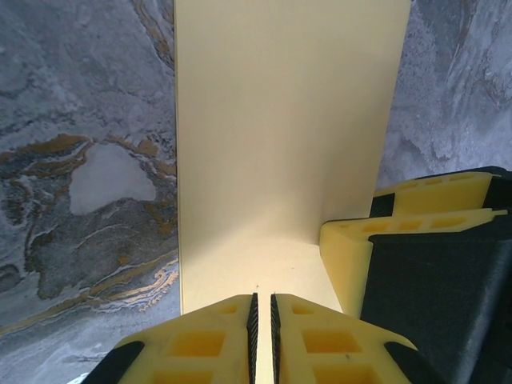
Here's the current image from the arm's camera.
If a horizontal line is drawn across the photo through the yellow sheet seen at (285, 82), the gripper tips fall below it.
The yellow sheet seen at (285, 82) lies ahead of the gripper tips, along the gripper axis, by 4.2 cm.
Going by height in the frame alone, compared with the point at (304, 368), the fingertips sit higher.
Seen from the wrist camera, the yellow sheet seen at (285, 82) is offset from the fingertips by 0.7 cm to the right.
